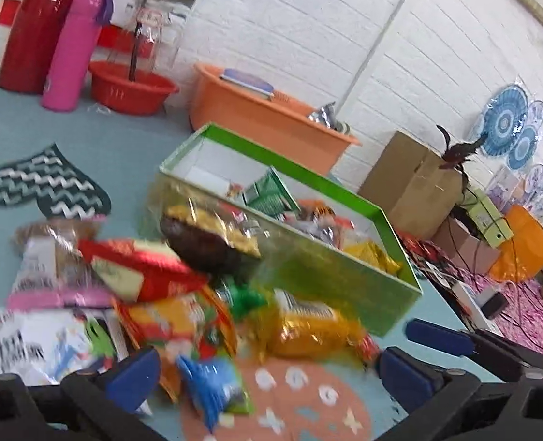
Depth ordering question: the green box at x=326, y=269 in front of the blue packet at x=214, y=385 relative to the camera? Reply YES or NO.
NO.
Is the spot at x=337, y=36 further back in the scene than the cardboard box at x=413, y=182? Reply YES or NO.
NO.
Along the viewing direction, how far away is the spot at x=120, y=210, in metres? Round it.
About 0.34 metres.
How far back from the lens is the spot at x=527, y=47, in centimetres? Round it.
I'd say 94 centimetres.
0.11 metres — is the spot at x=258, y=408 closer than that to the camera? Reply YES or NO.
NO.
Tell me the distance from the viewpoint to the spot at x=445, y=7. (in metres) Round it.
It's roughly 0.79 metres from the lens.
